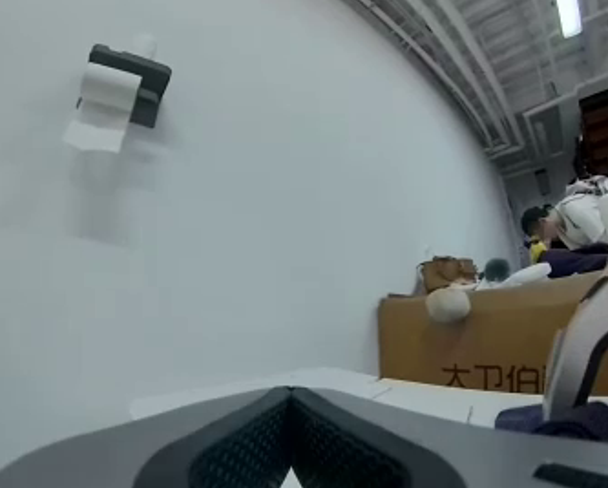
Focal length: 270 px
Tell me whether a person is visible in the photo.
Yes, on the right.

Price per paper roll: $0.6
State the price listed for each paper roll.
Each paper roll is listed at $0.6.

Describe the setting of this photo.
It is an indoor space with a plain white wall and exposed pipes along the ceiling.

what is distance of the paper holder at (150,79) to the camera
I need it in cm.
45.4 cm

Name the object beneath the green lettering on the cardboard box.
The lettering is dark, not green.

